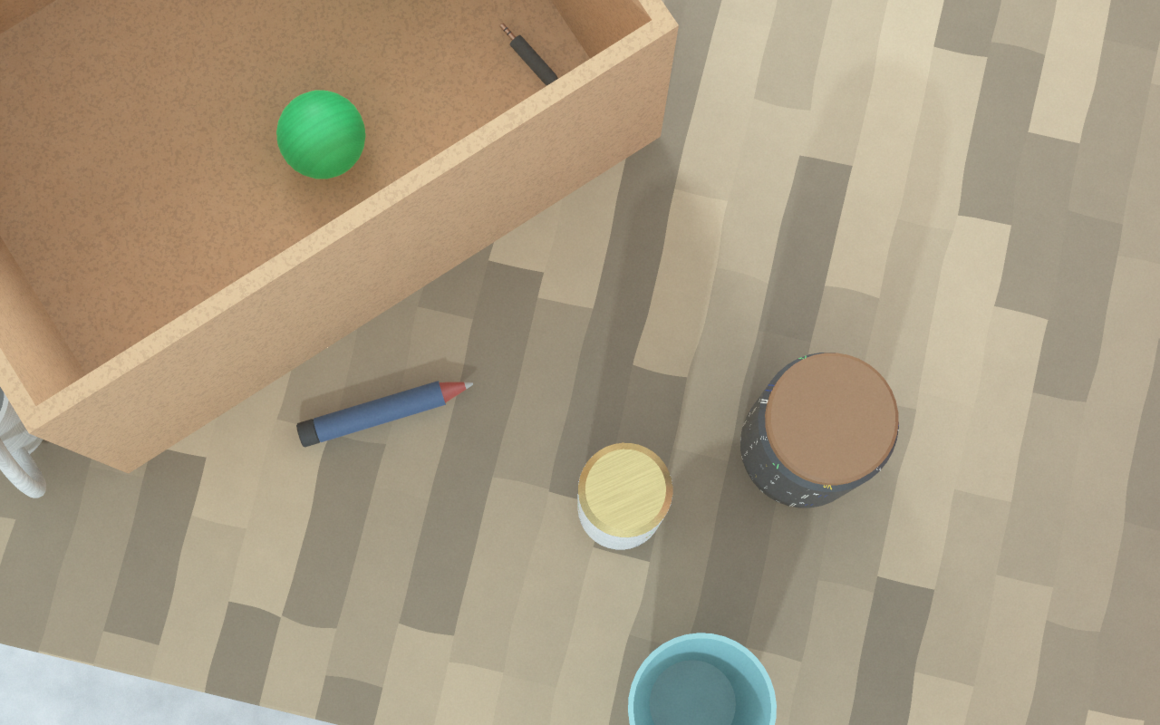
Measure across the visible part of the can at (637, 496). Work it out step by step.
Real size ≈ 5.2 cm
Edges: (578, 496), (671, 496)
Size in pixels = 671 - 578 = 93 px
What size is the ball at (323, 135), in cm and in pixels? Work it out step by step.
Real size ≈ 5.4 cm
Edges: (276, 135), (364, 135)
Size in pixels = 364 - 276 = 88 px
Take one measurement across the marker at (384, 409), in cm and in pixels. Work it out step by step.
Real size ≈ 11.2 cm
Edges: (299, 435), (472, 383)
Size in pixels = √((472 - 299)² + (435 - 383)²) = 181 px
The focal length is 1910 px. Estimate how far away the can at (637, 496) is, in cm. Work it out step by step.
Depth = focal length × real size / size in pixels = 1910 × 5.2 / 93 = 106.8 cm
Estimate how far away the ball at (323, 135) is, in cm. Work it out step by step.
Depth = focal length × real size / size in pixels = 1910 × 5.4 / 88 = 117.2 cm
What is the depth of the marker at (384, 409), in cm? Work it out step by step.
Depth = focal length × real size / size in pixels = 1910 × 11.2 / 181 = 118.2 cm
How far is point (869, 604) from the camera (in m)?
1.185
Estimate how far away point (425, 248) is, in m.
1.127
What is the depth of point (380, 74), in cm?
123.3
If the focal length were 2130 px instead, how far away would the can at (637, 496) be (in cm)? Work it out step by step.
Depth = focal length × real size / size in pixels = 2130 × 5.2 / 93 = 119.1 cm
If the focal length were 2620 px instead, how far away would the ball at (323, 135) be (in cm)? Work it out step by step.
Depth = focal length × real size / size in pixels = 2620 × 5.4 / 88 = 160.8 cm
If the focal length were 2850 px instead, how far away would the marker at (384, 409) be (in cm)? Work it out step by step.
Depth = focal length × real size / size in pixels = 2850 × 11.2 / 181 = 176.4 cm
